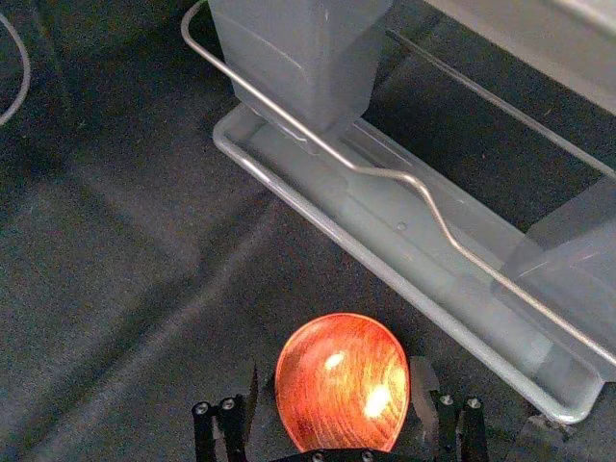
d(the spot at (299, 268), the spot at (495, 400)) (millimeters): 120
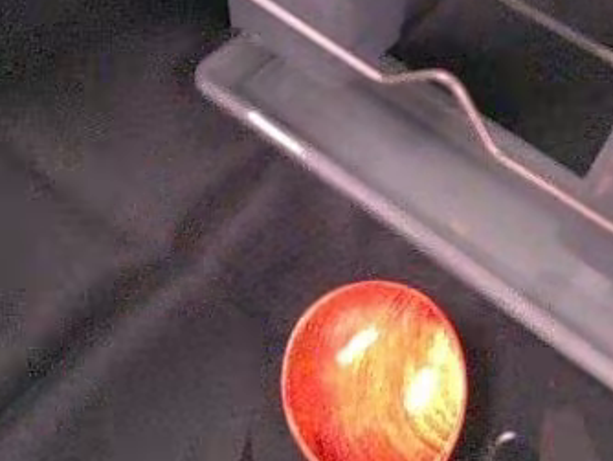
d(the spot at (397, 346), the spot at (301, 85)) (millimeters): 128
